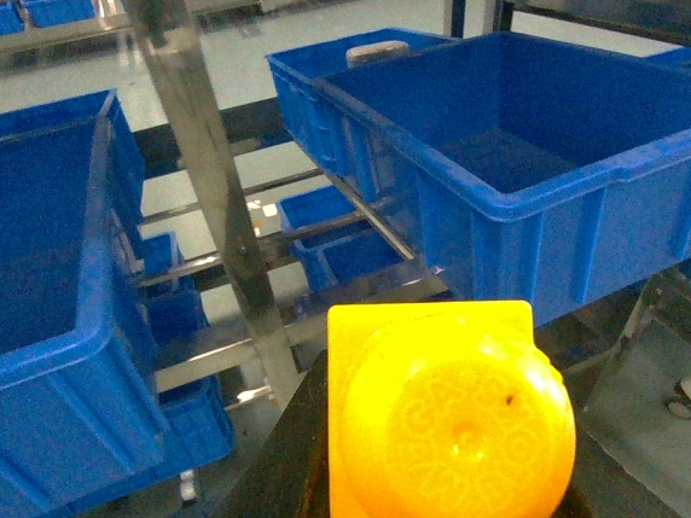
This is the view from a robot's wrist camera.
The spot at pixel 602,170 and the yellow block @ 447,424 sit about 39.0 cm from each other.
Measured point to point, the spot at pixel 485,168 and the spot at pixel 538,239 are 41.3 cm apart.
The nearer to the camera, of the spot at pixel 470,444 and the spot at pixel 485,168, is the spot at pixel 470,444.
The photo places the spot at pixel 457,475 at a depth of 6.0 cm.
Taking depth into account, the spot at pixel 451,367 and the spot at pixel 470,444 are 1.0 cm apart.
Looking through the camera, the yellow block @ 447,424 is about 6.0 cm away.
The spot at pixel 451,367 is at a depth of 6.2 cm.
